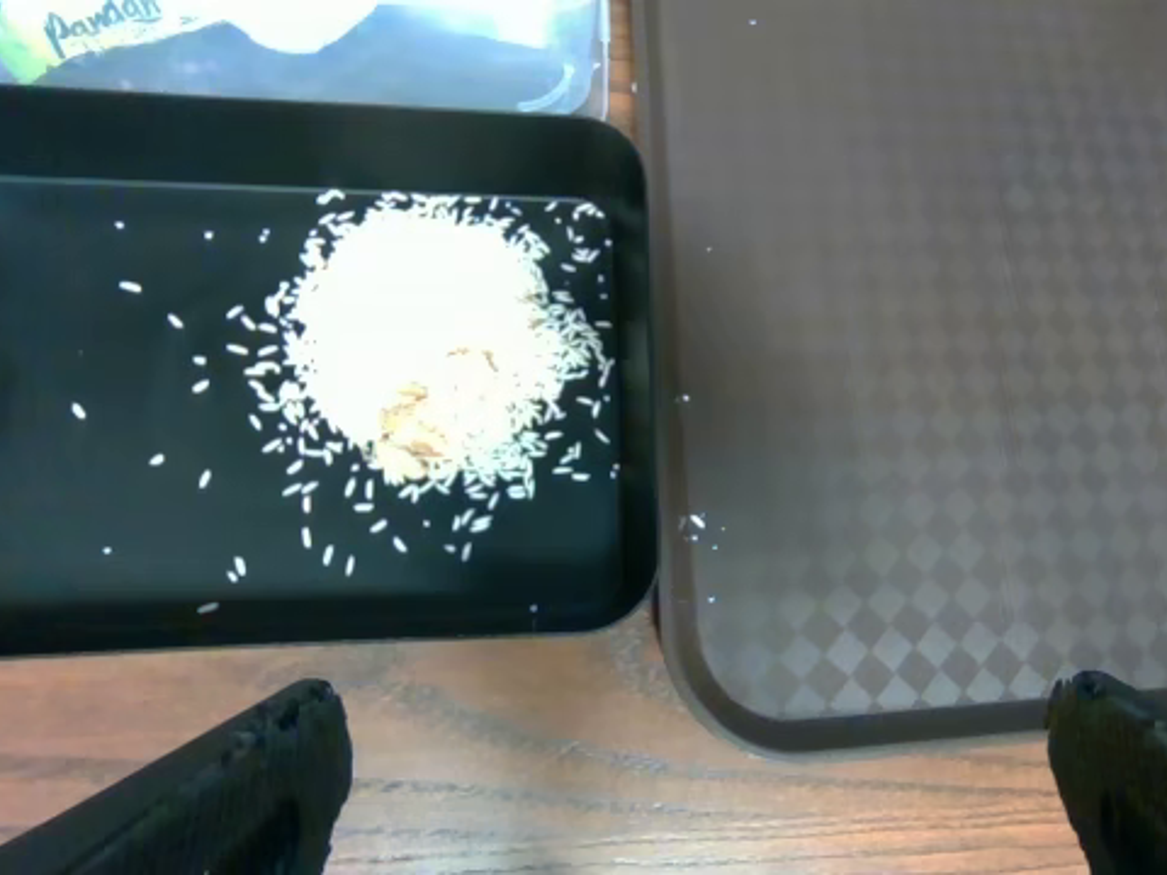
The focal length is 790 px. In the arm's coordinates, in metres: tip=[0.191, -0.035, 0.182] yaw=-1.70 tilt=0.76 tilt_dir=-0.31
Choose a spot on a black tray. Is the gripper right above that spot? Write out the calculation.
Black tray: pixel (86, 193)
Where the gripper would land: (596, 690)
Error right in the picture ≈ -0.200 m
Error up in the picture ≈ 0.178 m
Picture right, in the arm's axes = (cos(yaw), sin(yaw)) = (cos(-1.70), sin(-1.70)) = (-0.129, -0.992)
Picture up, in the arm's axes = (-sin(yaw), cos(yaw)) = (0.992, -0.129)
Move = error right × picture right + error up × picture up = -0.200 × (-0.129, -0.992) + 0.178 × (0.992, -0.129) = (0.202, 0.175) m
New position = tip + move = (0.191, -0.035) + (0.202, 0.175) = (0.393, 0.140) m
Distance to move = √(0.202² + 0.175²) = 0.267 m
Lined up (within 0.02 m)? 0.267 ≥ 0.02, so no
